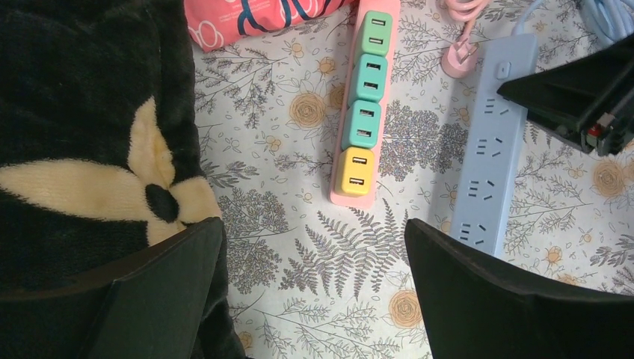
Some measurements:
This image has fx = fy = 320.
Relative to the blue power strip, is the gripper on the right? Write 1 for yes and 0 for no. Answer: 0
Tell me: right or left, which direction moves the gripper toward the teal plug seen at (362, 123)? Answer: right
For the yellow plug seen at (355, 168), the stationary target, which direction must the blue power strip be moved horizontally in the image? Answer: left
Does the gripper overshoot the teal plug seen at (362, 123) with its fingertips when it advances 6 centimetres in its pointing direction? Write 1 for yes and 0 for no. Answer: 0
